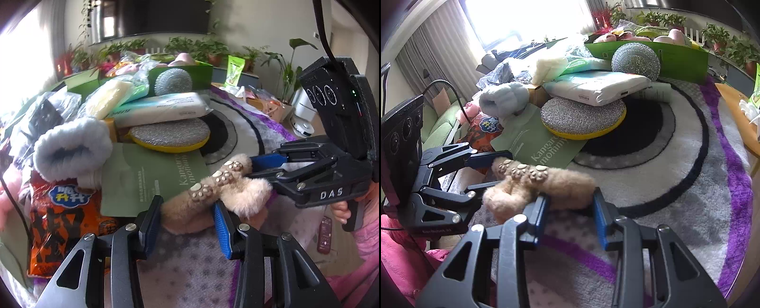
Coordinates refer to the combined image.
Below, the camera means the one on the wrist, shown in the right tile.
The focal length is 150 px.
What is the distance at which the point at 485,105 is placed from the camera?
186mm

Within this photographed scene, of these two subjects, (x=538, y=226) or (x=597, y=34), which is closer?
(x=538, y=226)

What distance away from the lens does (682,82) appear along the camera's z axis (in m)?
0.174

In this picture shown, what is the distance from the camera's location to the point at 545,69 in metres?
0.172

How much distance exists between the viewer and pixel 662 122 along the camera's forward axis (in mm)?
142

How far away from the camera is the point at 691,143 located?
0.113 metres

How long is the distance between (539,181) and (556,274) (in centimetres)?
7.7

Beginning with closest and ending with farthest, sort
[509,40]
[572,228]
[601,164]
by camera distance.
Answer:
[572,228]
[601,164]
[509,40]

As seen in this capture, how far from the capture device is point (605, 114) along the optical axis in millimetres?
146

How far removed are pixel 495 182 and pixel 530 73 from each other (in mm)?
168

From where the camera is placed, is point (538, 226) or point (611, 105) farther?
point (611, 105)

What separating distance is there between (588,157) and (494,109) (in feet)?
0.476

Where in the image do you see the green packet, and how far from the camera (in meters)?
(537,144), 0.167 meters

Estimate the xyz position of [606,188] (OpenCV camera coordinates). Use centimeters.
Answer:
(3.1, 3.0, 12.1)

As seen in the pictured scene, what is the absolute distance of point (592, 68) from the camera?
0.197 metres

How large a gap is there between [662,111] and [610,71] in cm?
13.9

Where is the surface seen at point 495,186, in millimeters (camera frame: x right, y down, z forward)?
(-65, 27, 110)

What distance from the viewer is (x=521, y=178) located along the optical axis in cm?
10.9
